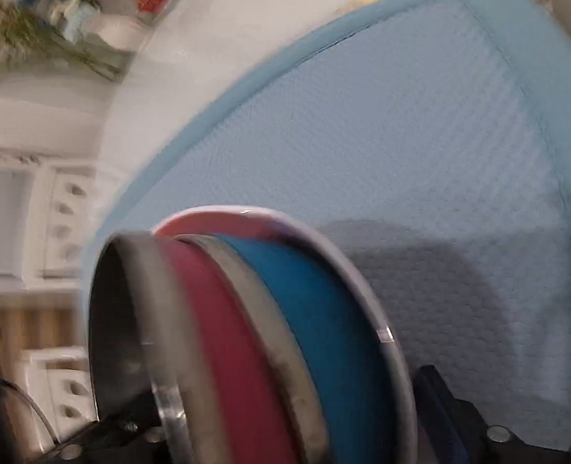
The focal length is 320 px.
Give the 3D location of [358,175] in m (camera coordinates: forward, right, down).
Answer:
(0.134, 0.031, -0.025)

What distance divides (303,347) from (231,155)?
0.156 m

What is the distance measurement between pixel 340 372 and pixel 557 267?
77 millimetres

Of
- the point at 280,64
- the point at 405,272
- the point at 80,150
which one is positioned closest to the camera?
the point at 405,272

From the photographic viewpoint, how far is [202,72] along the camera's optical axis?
28.6 cm

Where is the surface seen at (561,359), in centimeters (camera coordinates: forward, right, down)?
(6.7, 8.7, 3.6)

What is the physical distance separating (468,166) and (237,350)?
3.88 inches

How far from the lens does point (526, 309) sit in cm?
7.9

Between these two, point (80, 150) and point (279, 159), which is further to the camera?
point (80, 150)

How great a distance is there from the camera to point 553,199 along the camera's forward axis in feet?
0.257

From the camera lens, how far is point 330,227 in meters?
0.139

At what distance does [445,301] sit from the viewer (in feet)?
0.329

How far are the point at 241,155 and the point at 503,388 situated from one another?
7.15 inches

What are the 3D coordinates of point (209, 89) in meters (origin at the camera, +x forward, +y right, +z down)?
(0.263, -0.070, -0.129)

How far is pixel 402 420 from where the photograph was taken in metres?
0.077

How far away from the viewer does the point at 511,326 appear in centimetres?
8.2

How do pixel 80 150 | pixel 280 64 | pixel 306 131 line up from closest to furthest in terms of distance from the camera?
1. pixel 306 131
2. pixel 280 64
3. pixel 80 150

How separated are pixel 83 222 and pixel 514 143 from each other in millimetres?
841

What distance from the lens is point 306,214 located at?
0.150 meters

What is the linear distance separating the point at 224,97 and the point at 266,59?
0.042 meters

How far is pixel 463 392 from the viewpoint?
3.47 inches

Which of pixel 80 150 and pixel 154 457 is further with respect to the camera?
pixel 80 150

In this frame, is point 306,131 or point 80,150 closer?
point 306,131
